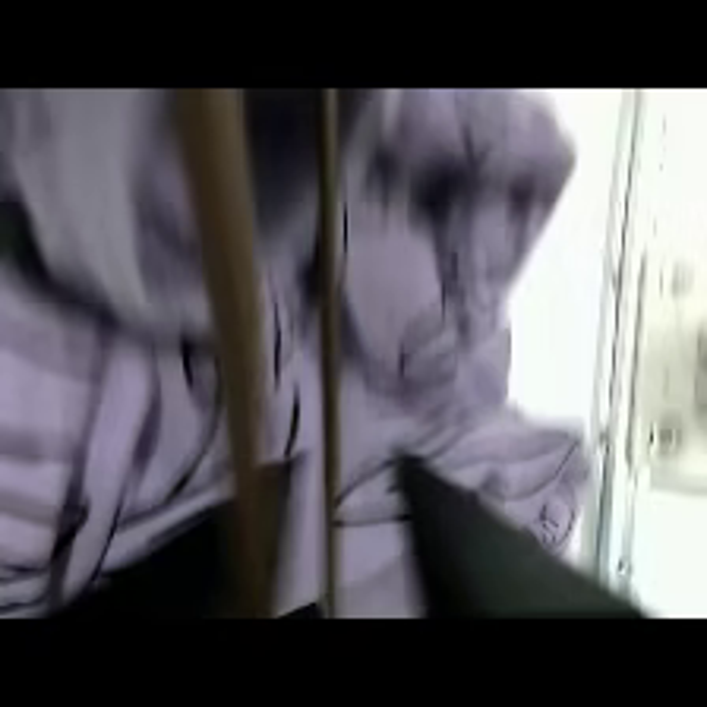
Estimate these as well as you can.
What depth would a depth sensor at the camera report for point (667, 254)? (Unit: cm) Digits only.
34.0
Depth reading at point (610, 257)? (Unit: cm) Digits only.
34.1
Which is further off, point (598, 396) or point (506, 285)?
point (598, 396)
Please tell me the depth of point (699, 386) as seen from the camera. (Unit: cm) Digits only.
33.6
Point (651, 506) is less than 50 cm from camera, true? (Y/N)
Y
Tell me how far into the scene point (689, 421) sits, measured from the camera. (Unit: cm) Digits only.
33.5
How far from point (667, 254) is point (699, 386)? (Unit: cm) Digits only.
6.1
